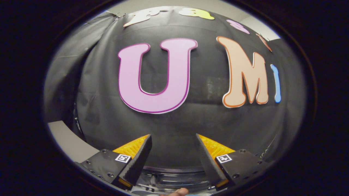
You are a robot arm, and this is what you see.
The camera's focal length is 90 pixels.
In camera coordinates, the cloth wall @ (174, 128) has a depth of 12.2 in.
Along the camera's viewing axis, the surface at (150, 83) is 11.5 in out.
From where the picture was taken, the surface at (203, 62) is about 10.4 in away.
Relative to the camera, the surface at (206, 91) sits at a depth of 11.0 in.
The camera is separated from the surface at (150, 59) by 10.9 in.
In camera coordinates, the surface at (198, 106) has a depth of 11.5 in.
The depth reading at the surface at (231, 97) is 10.7 in.
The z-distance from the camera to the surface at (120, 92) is 12.0 in.
